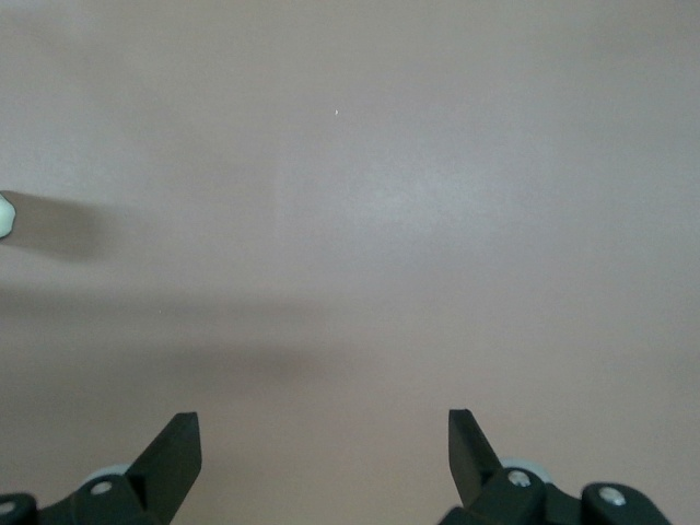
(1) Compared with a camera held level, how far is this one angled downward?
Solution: 86°
